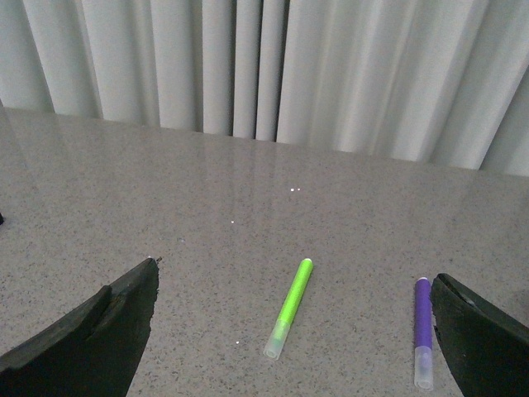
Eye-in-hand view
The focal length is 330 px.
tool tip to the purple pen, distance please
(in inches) 10.5
